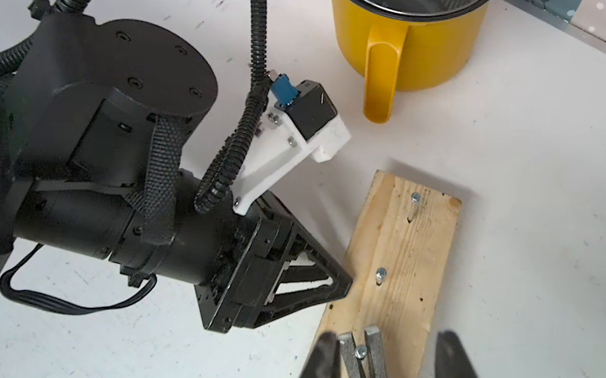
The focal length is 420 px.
Camera-wise, pixel (20,320) or pixel (155,77), which is closer? That's pixel (155,77).
Need the farther of pixel (241,361) and pixel (201,234) from the camera. The more distant is pixel (241,361).
How far does the camera sit from pixel (557,99)? (in mm) 406 millimetres or so.
How far is pixel (450,100) from me, looking through this camera? (in mm) It's 422 millimetres away.
please estimate depth for pixel (280,349)
(in mm) About 368 millimetres from the camera.
Estimate the distance that separates pixel (201,234) and pixel (557,99). (in mm) About 377 millimetres apart.
how far is pixel (280,349) from pixel (155,77) in real life
(in mm) Approximately 238 millimetres.
